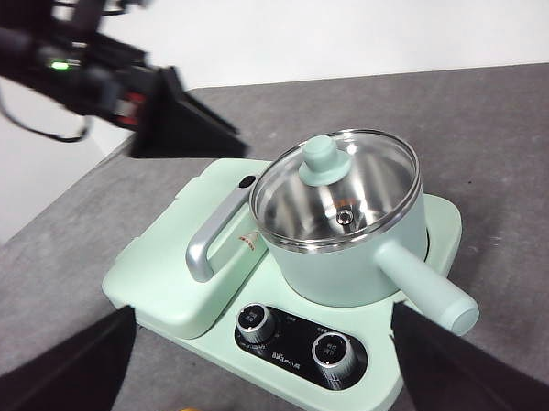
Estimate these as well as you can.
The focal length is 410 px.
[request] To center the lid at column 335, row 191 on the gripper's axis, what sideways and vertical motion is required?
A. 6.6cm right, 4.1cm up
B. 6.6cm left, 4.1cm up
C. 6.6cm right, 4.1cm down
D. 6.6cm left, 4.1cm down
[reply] C. 6.6cm right, 4.1cm down
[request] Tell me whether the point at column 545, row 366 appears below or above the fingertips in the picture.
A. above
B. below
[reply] B. below
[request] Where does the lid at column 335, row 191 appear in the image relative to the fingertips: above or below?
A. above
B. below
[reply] A. above
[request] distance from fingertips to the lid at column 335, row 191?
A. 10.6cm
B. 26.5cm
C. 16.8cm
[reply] B. 26.5cm
